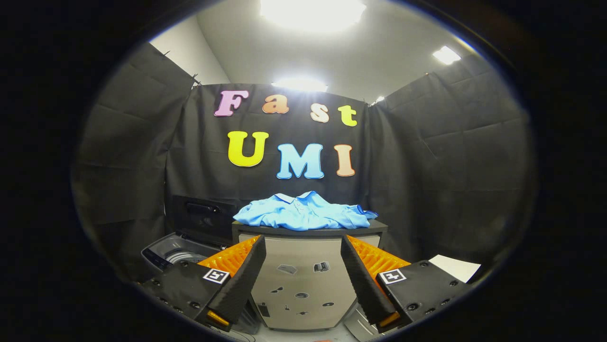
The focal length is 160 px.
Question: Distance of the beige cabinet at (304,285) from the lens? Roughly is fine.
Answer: 34 cm

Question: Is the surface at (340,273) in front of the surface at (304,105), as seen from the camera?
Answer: yep

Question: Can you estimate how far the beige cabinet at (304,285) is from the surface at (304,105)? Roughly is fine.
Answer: 142 cm

